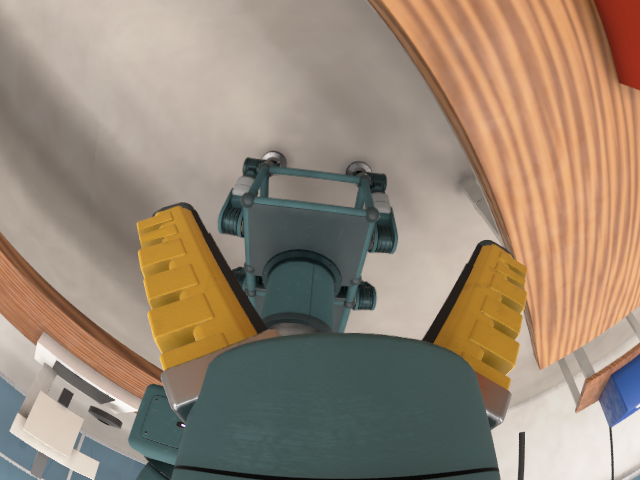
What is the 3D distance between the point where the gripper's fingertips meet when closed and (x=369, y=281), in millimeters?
1316

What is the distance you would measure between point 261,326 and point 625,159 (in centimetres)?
46.3

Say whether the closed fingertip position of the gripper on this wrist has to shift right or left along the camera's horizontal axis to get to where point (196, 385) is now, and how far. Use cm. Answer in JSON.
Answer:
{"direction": "left", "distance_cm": 3.1}

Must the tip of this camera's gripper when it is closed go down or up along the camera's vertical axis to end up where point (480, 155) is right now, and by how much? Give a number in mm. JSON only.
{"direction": "up", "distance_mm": 89}

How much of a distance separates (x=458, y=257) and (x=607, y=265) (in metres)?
0.977

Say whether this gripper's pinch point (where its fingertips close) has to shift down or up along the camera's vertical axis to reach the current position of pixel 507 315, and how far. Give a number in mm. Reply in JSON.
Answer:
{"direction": "down", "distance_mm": 18}

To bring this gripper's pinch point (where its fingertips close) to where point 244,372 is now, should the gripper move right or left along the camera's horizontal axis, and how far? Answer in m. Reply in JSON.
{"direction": "left", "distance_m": 0.019}

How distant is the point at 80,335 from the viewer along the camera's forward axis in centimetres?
60.3

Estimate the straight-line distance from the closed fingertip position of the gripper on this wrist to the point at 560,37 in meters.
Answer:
0.307

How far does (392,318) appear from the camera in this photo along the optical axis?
1.563m

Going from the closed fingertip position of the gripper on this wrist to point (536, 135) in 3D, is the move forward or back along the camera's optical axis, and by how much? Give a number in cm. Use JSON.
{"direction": "forward", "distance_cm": 11.5}

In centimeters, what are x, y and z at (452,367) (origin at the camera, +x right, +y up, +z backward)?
(2.3, -2.2, -4.4)

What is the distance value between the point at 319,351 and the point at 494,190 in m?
0.306

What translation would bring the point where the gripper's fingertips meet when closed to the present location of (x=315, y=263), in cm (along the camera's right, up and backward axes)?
(-1.7, -4.8, -54.2)

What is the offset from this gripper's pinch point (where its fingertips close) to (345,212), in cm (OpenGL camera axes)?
(4.6, 6.2, -48.8)

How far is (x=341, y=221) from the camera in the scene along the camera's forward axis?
617 millimetres

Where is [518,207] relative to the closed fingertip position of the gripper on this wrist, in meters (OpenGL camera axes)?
(0.222, 0.042, -0.166)

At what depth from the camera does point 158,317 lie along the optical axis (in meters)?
0.061

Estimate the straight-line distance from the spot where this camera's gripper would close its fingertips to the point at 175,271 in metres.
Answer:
0.065

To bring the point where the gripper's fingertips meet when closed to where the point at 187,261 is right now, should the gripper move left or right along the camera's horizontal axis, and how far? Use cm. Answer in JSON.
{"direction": "left", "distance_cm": 4.5}
